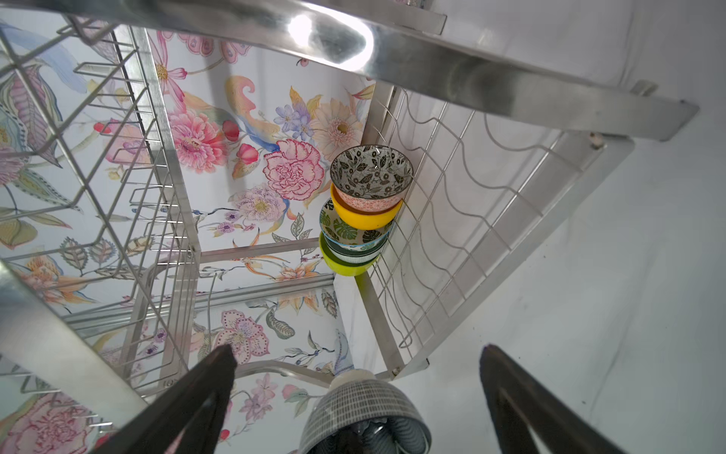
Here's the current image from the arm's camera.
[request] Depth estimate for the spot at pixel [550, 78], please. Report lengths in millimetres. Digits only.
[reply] 104
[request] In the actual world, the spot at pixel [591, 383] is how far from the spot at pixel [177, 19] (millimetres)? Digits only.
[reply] 340
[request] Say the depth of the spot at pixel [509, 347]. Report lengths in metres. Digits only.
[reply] 0.268
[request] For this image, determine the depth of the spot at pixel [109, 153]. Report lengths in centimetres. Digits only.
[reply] 42.2
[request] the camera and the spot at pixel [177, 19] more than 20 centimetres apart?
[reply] no
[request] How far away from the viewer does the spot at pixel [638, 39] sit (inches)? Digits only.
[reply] 6.6
